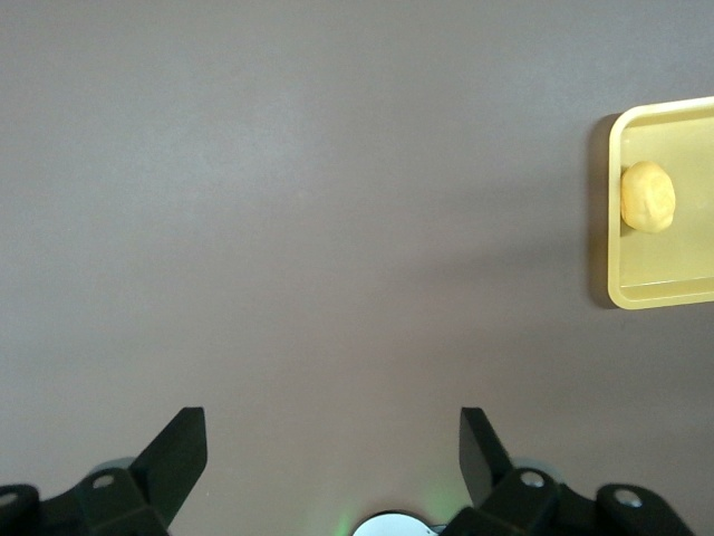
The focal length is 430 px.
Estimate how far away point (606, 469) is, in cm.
66.0
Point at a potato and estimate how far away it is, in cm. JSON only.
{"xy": [649, 198], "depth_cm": 52.9}
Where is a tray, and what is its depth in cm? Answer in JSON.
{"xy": [669, 288], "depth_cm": 58.4}
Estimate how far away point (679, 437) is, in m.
0.642
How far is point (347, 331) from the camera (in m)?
0.628
